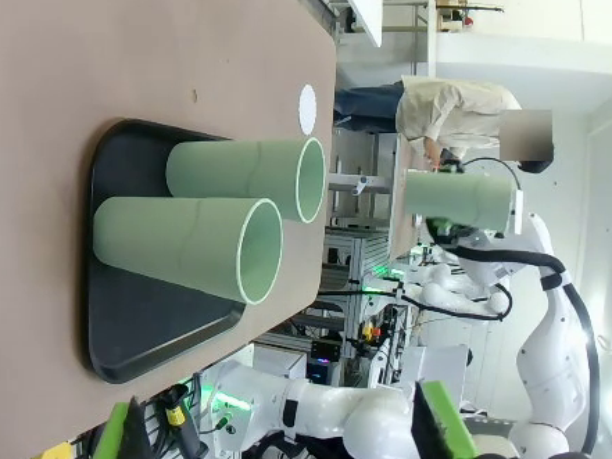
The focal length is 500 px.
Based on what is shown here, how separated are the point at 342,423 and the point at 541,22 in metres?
3.966

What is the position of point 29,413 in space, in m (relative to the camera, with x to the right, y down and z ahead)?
(-0.236, 0.161, 0.369)

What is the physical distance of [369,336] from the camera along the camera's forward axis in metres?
2.625

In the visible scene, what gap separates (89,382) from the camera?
1.453 feet

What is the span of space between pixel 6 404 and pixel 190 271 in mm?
195

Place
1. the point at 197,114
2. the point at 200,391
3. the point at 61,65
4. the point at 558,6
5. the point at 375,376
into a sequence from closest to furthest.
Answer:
the point at 61,65, the point at 197,114, the point at 200,391, the point at 375,376, the point at 558,6

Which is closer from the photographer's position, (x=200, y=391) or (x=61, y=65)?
(x=61, y=65)

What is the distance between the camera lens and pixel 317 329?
291.9 cm

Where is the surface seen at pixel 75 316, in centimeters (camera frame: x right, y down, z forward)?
(-20.9, 8.1, 42.1)

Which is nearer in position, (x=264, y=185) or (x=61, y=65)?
(x=61, y=65)

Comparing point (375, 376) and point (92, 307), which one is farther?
point (375, 376)

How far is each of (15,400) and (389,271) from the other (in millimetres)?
2626

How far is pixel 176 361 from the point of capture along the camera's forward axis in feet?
1.940

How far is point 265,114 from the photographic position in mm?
765

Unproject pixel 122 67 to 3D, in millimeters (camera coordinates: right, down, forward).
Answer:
(-175, -156, 444)

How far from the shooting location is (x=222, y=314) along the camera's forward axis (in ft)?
2.281

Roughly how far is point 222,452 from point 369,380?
163.2 centimetres

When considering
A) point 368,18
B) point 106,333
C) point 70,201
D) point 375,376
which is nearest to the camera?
point 70,201

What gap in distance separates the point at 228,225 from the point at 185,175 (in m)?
0.170

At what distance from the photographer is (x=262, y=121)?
761 mm

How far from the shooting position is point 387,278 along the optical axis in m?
2.771

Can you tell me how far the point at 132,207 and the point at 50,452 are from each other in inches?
14.55

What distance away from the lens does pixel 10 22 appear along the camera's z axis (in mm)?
310
